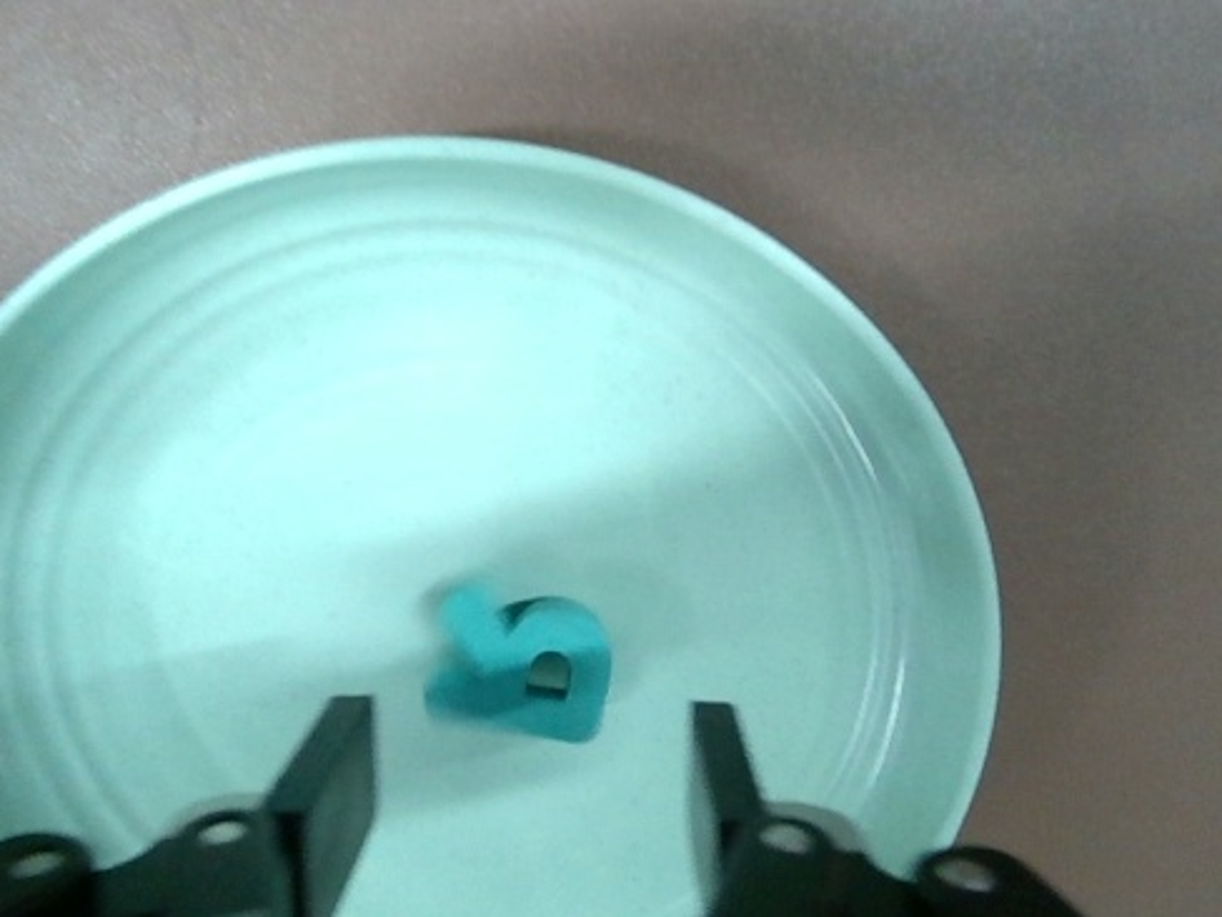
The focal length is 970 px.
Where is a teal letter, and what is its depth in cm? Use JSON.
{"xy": [517, 665], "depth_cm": 18.5}
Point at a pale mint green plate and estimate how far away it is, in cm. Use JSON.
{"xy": [159, 452], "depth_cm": 18.0}
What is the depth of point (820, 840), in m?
0.114
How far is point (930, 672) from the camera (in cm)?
18.4
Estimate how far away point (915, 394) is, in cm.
15.8
